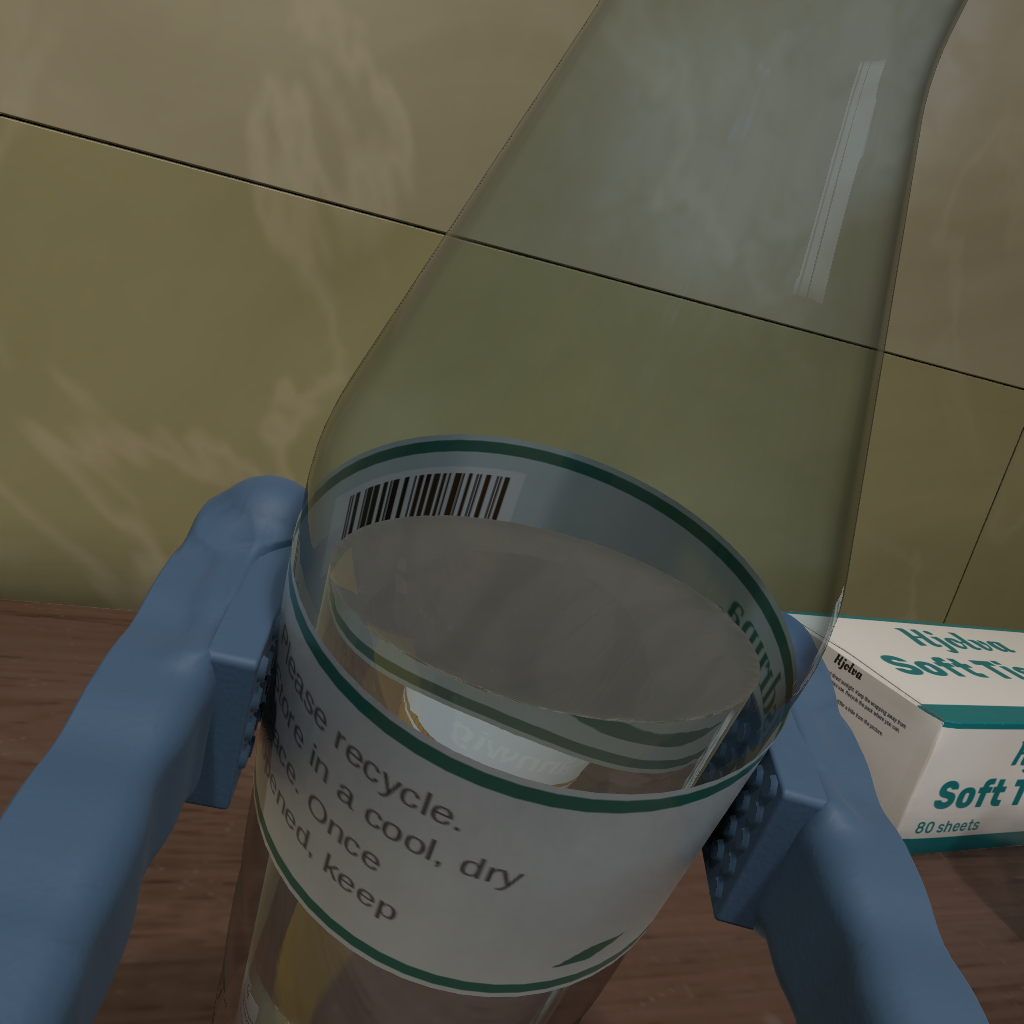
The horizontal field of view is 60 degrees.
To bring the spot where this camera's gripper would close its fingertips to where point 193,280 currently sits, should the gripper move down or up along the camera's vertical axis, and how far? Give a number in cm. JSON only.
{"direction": "up", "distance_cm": 13.2}

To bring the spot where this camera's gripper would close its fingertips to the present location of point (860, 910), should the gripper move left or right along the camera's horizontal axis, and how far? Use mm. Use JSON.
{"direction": "right", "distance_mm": 36}

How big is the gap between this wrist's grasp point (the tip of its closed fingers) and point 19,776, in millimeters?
261

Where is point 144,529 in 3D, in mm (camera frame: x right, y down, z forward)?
(-194, 9, 465)

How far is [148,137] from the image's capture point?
40.7 centimetres

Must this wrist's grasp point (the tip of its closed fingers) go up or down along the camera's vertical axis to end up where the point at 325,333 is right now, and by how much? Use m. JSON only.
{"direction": "up", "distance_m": 0.112}

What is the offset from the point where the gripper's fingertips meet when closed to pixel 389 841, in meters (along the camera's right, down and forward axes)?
(-0.012, 0.016, -0.042)

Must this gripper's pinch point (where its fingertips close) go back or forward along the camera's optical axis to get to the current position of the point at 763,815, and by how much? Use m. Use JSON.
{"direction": "back", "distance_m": 0.031}

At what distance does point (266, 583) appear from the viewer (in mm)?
108

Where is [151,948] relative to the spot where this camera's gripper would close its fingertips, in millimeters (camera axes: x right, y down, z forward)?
(-105, 109, 123)

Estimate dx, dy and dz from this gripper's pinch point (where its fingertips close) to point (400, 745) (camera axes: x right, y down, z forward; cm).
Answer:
(-1.0, 0.4, -4.9)

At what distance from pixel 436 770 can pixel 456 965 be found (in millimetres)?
32

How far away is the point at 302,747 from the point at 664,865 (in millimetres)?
42

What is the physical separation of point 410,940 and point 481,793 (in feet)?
0.091

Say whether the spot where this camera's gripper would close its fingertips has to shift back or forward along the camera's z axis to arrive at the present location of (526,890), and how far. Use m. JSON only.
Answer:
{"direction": "back", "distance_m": 0.043}

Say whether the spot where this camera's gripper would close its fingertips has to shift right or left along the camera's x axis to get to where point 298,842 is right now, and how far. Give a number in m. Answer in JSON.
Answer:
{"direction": "left", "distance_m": 0.024}

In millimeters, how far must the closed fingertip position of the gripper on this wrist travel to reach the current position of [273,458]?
366

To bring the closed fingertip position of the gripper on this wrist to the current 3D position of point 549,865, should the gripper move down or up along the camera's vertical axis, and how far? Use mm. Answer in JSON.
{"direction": "down", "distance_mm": 18}

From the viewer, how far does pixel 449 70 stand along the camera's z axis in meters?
0.438

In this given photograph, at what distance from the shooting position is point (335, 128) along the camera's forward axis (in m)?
0.430
